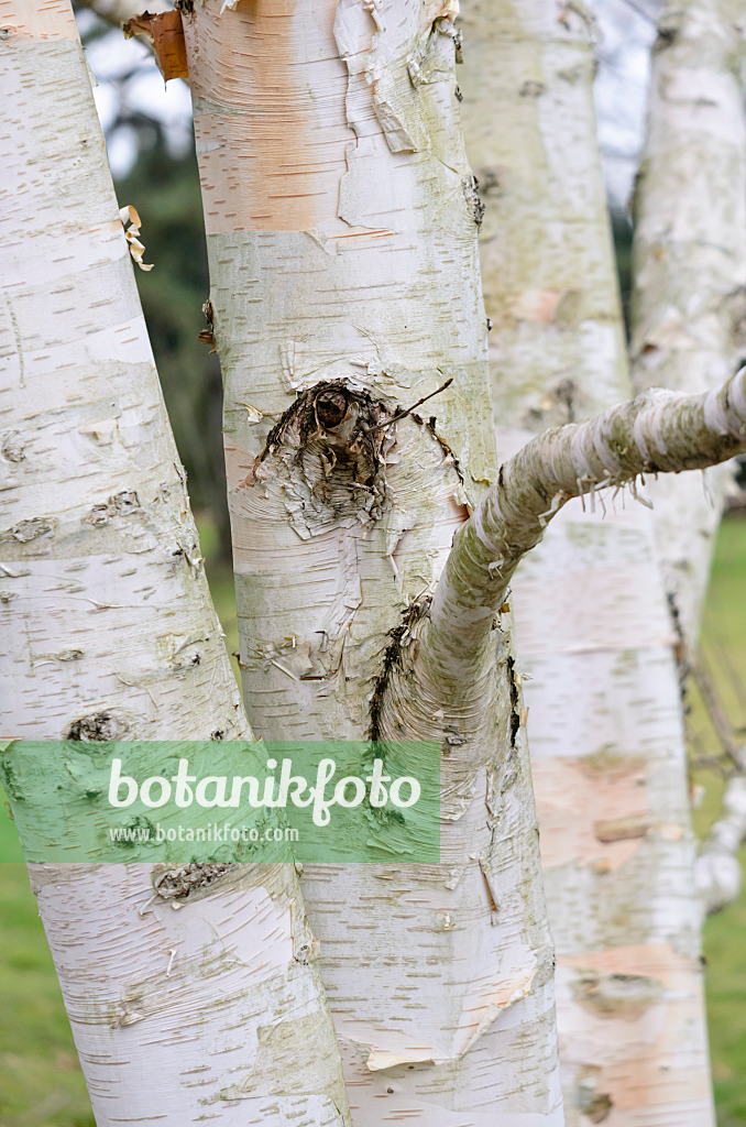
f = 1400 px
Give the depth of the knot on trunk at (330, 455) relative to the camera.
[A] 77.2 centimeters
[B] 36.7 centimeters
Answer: [A] 77.2 centimeters
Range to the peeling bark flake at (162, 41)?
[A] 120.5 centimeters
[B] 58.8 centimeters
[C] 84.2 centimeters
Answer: [C] 84.2 centimeters
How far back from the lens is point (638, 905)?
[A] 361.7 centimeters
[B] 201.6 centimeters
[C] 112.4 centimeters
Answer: [C] 112.4 centimeters
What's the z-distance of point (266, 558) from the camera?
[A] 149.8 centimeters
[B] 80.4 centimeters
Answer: [B] 80.4 centimeters
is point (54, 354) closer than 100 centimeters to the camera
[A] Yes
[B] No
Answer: [A] Yes
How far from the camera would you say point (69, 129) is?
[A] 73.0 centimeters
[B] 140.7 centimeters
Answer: [A] 73.0 centimeters
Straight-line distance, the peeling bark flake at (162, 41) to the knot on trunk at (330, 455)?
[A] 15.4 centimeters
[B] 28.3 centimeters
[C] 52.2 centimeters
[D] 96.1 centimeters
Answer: [B] 28.3 centimeters
